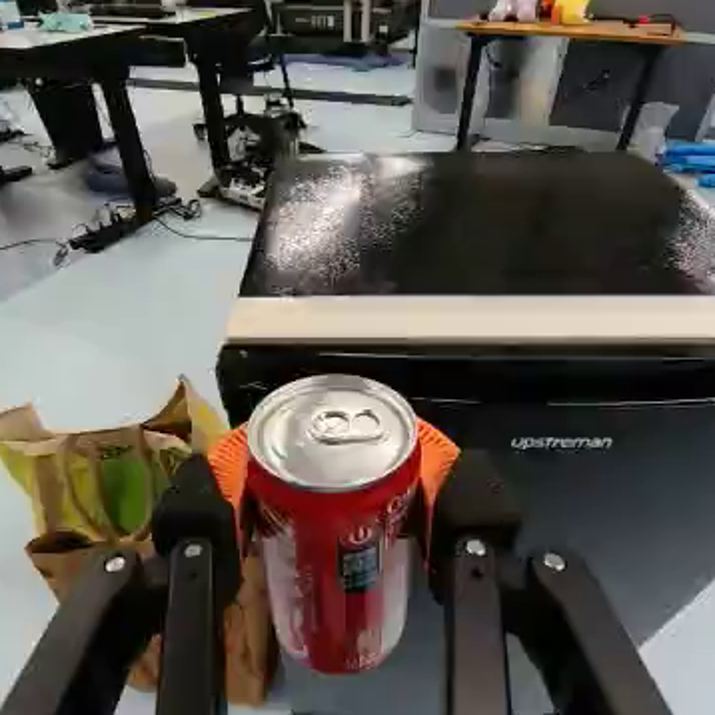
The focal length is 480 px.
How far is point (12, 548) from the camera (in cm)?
106.2
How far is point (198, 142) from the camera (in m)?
3.261
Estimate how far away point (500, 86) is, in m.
2.971
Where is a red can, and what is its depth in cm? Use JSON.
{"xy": [332, 482], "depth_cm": 13.9}
